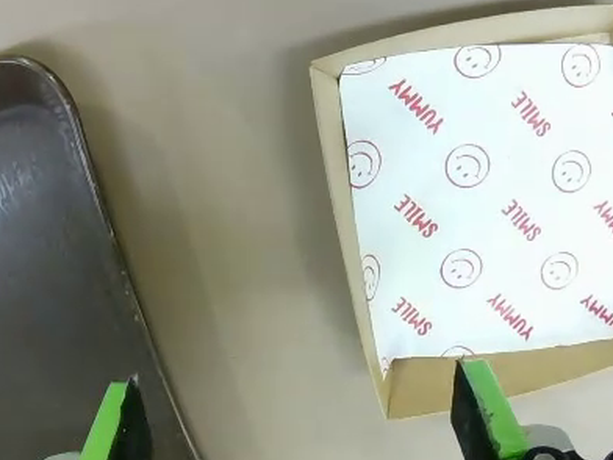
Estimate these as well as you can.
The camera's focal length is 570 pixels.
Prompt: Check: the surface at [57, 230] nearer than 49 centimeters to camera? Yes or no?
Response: yes

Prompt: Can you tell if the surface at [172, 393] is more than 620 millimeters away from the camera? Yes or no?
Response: no

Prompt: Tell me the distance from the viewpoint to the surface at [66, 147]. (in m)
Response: around 0.211 meters

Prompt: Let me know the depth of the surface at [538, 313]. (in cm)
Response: around 23.5 centimeters

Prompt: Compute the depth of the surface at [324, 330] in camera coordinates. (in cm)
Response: around 24.1 centimeters

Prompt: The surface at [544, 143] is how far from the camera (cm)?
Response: around 20.9 centimeters

